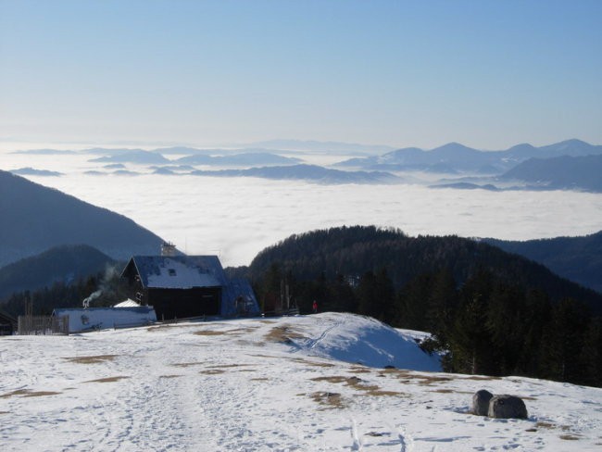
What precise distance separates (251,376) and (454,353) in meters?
27.8

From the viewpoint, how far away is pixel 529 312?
7606cm

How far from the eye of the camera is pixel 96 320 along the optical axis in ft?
194

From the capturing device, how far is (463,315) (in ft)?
171

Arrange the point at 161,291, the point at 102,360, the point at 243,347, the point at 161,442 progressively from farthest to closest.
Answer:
1. the point at 161,291
2. the point at 243,347
3. the point at 102,360
4. the point at 161,442

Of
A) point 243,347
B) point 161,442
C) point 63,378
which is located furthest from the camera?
point 243,347

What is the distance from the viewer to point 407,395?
23781 millimetres

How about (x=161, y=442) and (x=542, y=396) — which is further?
(x=542, y=396)

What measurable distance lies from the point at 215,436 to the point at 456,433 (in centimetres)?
594

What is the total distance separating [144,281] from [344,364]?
3395 cm

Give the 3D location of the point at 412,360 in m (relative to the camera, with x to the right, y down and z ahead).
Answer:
(8.23, 9.93, 53.34)

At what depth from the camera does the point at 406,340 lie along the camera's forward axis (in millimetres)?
59125

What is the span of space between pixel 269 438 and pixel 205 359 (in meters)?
18.0

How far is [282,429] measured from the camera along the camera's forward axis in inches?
741

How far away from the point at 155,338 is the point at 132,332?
19.4 feet

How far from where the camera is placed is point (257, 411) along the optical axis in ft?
69.7

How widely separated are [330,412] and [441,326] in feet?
151

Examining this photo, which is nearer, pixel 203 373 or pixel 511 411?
pixel 511 411

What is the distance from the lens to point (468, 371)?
5203 centimetres

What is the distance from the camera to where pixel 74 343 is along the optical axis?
4250 cm

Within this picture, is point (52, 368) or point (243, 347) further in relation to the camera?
point (243, 347)

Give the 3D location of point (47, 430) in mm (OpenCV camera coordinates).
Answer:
(-6485, 5229, 18531)

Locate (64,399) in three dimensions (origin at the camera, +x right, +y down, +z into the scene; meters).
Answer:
(-7.55, 5.54, 23.08)
